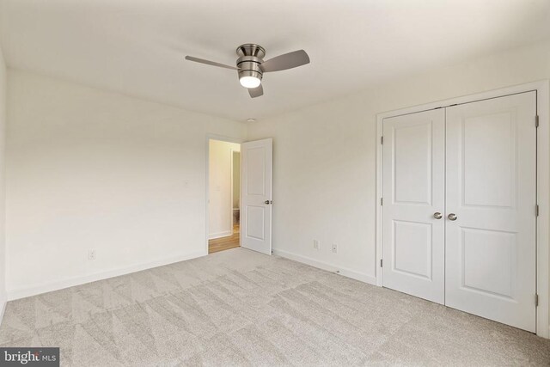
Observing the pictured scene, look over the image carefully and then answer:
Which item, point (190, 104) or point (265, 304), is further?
point (190, 104)

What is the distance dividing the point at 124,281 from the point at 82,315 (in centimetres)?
82

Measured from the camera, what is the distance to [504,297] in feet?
7.48

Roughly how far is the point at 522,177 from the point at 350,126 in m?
1.79

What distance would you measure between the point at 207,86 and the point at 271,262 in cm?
269

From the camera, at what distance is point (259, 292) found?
2879mm

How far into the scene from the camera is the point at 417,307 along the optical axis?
8.46 feet

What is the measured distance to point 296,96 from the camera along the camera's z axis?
3.45 meters

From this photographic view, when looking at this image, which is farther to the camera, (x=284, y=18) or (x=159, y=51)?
(x=159, y=51)

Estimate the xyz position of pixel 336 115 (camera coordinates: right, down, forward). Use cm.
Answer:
(86, -95, 353)

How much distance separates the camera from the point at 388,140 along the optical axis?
9.85ft

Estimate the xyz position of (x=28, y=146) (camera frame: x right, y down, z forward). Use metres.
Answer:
(-2.69, -0.40, 2.76)

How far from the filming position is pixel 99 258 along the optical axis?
3.24 m

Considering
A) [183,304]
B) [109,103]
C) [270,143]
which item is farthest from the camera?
[270,143]

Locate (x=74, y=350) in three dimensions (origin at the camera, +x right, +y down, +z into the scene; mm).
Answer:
(-1490, 1238, 1877)

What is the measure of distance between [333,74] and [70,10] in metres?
2.28

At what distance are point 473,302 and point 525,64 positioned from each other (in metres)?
2.20

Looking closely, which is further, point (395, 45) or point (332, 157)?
point (332, 157)

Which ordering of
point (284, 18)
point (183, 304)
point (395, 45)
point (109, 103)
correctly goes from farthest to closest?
point (109, 103) → point (183, 304) → point (395, 45) → point (284, 18)

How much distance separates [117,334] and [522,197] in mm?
3604

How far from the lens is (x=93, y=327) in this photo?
2.18 metres

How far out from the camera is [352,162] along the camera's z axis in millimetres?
3350

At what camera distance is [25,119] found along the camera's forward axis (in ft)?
9.00
